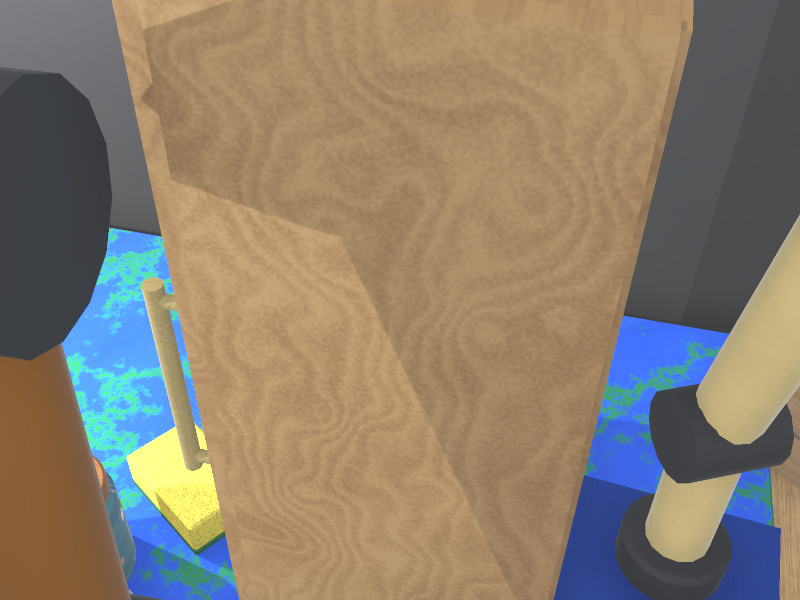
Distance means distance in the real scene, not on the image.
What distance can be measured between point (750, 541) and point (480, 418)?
0.422 m

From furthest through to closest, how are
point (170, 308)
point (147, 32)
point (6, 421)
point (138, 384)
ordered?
point (138, 384)
point (170, 308)
point (6, 421)
point (147, 32)

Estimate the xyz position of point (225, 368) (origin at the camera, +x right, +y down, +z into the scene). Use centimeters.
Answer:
(-8.1, 3.2, 41.0)

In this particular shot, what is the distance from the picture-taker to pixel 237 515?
0.491m

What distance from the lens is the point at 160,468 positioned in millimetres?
705

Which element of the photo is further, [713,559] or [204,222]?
[713,559]

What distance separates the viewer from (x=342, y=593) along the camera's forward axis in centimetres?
51.8

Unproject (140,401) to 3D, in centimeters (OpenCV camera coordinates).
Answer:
(-23.7, 9.3, 80.7)

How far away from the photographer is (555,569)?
459mm

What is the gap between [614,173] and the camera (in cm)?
29.1

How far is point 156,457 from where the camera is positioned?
2.340 ft

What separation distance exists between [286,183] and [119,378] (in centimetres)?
55.7

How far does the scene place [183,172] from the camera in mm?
338

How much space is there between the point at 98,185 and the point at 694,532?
0.483 metres

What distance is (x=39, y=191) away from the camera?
0.936 ft

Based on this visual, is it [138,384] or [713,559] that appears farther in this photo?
[138,384]

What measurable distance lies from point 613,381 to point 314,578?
0.413m

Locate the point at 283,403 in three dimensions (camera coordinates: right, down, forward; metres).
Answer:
(-0.055, 0.049, 0.415)

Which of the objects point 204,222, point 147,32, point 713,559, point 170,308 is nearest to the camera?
point 147,32

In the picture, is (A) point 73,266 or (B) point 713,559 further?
(B) point 713,559

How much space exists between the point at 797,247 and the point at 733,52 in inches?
13.43

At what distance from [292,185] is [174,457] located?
1.456 feet

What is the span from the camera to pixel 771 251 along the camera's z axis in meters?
0.831
